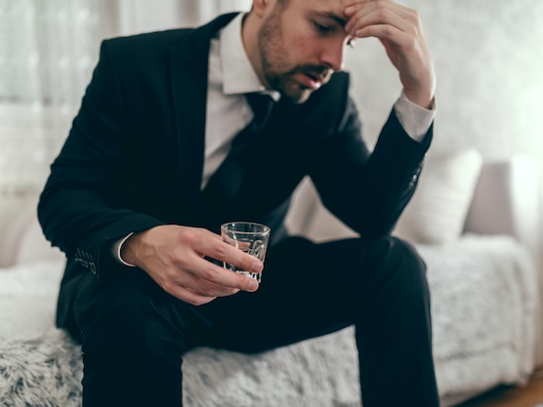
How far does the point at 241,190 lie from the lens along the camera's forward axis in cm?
115

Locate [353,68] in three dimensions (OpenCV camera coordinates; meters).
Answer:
(0.37, -0.61, 2.62)

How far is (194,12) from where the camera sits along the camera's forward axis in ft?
7.74

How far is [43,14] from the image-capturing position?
1.99 m

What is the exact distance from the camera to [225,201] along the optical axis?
3.64ft

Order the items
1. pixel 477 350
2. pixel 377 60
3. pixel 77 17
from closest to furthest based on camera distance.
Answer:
pixel 477 350 → pixel 77 17 → pixel 377 60

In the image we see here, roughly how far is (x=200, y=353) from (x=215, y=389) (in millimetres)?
69

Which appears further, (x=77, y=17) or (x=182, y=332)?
(x=77, y=17)

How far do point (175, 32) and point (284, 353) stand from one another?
684mm

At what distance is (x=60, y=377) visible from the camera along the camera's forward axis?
95 centimetres

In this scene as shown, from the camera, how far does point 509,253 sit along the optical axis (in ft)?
6.02

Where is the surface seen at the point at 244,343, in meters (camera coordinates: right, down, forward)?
(-0.05, 0.26, 1.06)

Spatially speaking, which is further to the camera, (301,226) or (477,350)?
(301,226)

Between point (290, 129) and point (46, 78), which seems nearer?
point (290, 129)

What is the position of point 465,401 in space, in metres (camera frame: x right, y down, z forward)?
(0.58, 0.59, 1.71)

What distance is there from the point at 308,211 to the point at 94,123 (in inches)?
51.8

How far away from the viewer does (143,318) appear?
78cm

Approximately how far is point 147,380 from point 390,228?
0.59m

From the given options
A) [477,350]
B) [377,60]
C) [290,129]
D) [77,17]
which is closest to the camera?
[290,129]

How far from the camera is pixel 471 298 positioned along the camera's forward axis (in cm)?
163

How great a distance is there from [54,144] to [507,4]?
1.73 m

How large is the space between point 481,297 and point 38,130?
5.07 feet

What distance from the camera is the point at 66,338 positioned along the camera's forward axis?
1.01m
